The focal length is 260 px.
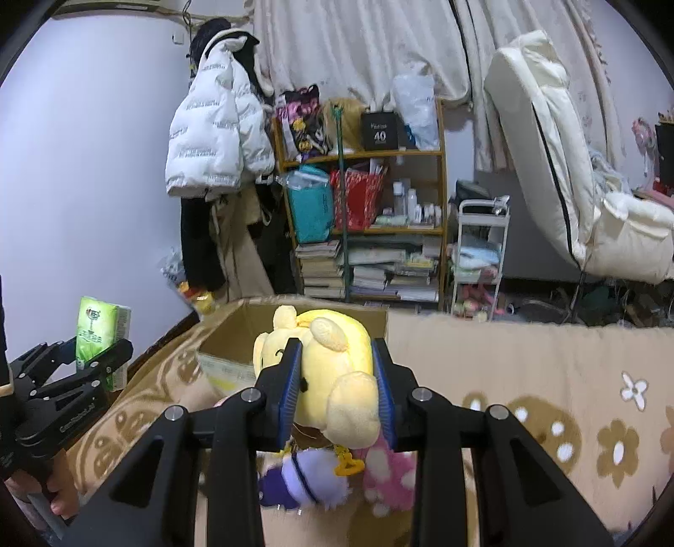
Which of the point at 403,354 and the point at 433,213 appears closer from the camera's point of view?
the point at 403,354

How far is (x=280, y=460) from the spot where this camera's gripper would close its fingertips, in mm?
262

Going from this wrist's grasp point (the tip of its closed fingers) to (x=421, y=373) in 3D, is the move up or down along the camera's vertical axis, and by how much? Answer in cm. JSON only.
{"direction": "down", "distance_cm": 11.6}

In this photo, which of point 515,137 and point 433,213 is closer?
point 515,137

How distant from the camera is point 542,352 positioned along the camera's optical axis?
35.6 cm

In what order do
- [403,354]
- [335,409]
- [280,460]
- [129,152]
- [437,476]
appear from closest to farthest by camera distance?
[437,476] < [335,409] < [280,460] < [403,354] < [129,152]

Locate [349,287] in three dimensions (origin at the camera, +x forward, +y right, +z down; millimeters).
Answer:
(1201, 61, 36)

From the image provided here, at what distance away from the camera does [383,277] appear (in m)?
1.180

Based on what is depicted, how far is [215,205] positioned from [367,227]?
2.178 feet

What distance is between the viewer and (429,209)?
106.1 centimetres

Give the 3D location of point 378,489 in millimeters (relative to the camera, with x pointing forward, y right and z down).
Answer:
(210, 46, 227)

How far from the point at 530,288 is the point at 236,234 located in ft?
5.190

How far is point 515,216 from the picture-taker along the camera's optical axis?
1.064 meters

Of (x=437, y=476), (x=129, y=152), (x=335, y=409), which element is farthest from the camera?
(x=129, y=152)

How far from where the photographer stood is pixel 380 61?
0.837 meters

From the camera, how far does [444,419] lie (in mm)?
61

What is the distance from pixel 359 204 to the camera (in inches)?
40.78

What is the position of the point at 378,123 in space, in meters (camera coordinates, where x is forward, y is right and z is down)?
(0.882, 0.165, -0.614)

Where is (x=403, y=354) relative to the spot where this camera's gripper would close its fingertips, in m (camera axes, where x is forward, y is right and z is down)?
(0.303, 0.117, 0.094)

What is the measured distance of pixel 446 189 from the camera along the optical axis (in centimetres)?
88.9

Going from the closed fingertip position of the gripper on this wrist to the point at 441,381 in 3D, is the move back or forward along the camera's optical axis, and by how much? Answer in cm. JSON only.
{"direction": "forward", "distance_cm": 23.4}

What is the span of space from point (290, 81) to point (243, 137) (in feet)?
1.600

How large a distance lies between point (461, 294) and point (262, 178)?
1016mm

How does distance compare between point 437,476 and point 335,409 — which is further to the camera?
point 335,409

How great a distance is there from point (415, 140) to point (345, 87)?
1.529ft

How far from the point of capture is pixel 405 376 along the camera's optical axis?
0.087 metres

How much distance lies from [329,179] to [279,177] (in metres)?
0.207
